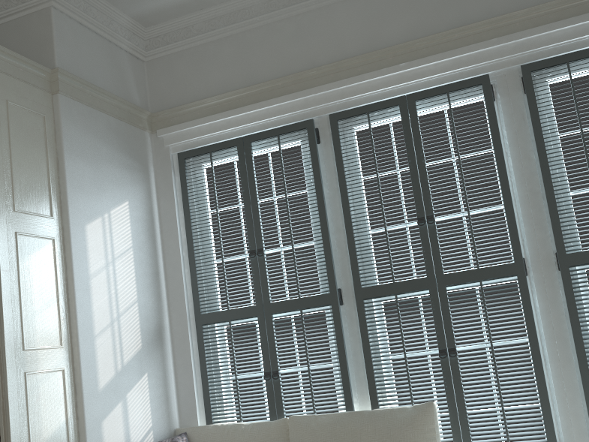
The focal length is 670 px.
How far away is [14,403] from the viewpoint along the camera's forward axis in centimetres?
275

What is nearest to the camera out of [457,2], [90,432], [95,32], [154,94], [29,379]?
[29,379]

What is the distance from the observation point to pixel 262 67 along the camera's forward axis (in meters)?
3.86

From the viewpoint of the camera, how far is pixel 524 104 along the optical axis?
3.32 m

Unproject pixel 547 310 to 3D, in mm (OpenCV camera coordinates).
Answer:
(1217, 430, 3145)

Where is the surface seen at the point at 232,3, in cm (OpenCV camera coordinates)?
(-35, -126, 391)

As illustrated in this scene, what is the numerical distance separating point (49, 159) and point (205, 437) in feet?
5.41

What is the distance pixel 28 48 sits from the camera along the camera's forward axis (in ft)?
11.4

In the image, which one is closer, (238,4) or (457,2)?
(457,2)

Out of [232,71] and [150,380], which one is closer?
[150,380]

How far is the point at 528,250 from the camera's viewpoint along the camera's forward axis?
3216 mm

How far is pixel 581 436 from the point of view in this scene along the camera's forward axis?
3.01 meters

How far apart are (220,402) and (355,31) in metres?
2.18

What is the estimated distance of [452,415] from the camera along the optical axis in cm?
319

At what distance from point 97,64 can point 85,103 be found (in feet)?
1.00

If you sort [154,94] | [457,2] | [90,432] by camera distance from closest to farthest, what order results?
[90,432] < [457,2] < [154,94]

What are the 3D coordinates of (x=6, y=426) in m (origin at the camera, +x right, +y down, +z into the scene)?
(-1.17, 0.84, 2.73)

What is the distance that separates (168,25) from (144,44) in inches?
8.1

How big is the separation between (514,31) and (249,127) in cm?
152

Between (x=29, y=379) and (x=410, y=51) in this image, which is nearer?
(x=29, y=379)

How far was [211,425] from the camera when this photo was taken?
3620 mm

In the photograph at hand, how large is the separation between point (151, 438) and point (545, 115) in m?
2.61

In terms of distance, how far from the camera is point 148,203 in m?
3.90
